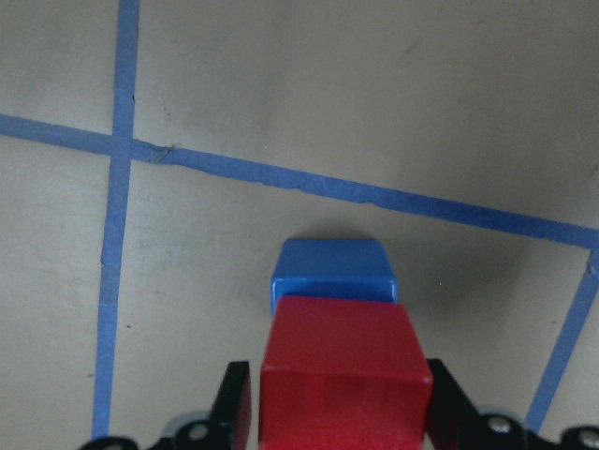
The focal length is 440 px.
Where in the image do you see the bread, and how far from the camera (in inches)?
bread not visible
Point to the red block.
[342, 367]
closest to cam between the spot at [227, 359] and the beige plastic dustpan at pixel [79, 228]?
not visible
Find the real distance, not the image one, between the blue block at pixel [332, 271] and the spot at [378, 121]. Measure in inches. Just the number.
2.9
